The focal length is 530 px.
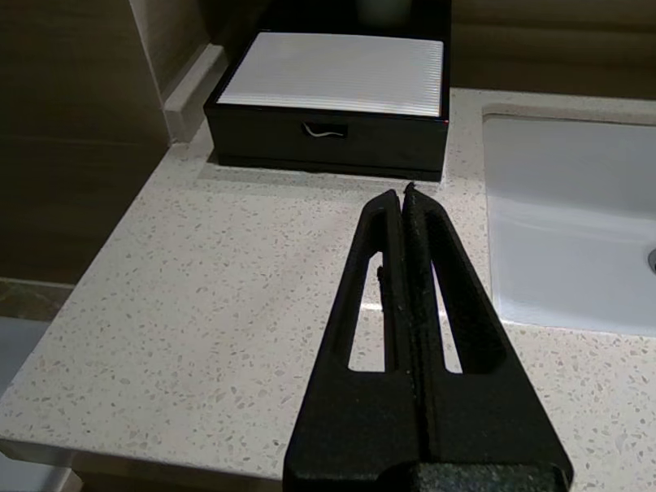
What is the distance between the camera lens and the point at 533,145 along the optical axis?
1.949 feet

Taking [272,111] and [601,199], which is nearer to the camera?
[272,111]

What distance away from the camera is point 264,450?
1.045ft

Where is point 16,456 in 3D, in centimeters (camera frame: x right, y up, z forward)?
(-20.3, -13.8, 36.0)

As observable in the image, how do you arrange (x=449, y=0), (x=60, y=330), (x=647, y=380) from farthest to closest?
(x=449, y=0), (x=60, y=330), (x=647, y=380)

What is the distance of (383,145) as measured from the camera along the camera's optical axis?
46.3 centimetres

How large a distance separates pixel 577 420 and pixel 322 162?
297 millimetres

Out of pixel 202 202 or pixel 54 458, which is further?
pixel 202 202

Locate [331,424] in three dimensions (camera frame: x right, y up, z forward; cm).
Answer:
(0.1, -2.5, 7.4)

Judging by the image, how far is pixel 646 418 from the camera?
1.027 ft

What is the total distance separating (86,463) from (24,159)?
397mm

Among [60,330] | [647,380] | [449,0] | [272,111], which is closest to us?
[647,380]

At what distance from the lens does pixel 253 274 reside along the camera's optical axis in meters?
0.416

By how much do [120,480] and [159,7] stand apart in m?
0.392

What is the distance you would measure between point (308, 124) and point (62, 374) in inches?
10.53

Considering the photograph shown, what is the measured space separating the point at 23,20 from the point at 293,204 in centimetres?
28.7

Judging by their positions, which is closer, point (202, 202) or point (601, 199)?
point (202, 202)

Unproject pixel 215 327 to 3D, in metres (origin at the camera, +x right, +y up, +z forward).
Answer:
(-0.080, -0.057, 0.383)

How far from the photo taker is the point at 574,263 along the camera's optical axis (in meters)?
0.588

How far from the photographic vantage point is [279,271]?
1.366ft

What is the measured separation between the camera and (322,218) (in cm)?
45.6

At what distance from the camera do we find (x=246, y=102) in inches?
18.33

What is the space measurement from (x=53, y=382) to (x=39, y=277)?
0.482 metres
